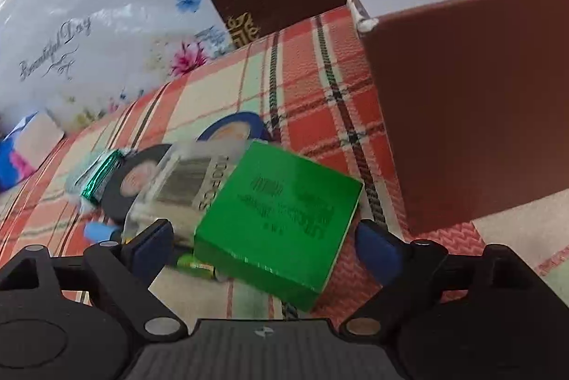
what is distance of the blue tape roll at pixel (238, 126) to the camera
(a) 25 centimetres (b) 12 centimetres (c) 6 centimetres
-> (a) 25 centimetres
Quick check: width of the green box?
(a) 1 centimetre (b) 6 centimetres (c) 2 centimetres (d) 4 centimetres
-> (b) 6 centimetres
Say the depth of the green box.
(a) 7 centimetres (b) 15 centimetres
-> (b) 15 centimetres
